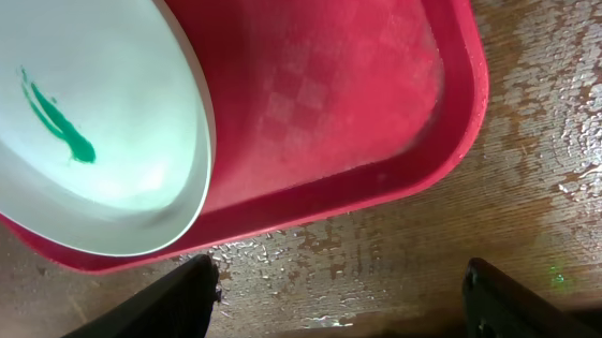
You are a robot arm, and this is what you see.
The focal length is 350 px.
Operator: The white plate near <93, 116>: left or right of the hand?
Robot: Left, I think.
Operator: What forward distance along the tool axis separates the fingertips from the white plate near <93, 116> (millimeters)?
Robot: Approximately 104 millimeters.
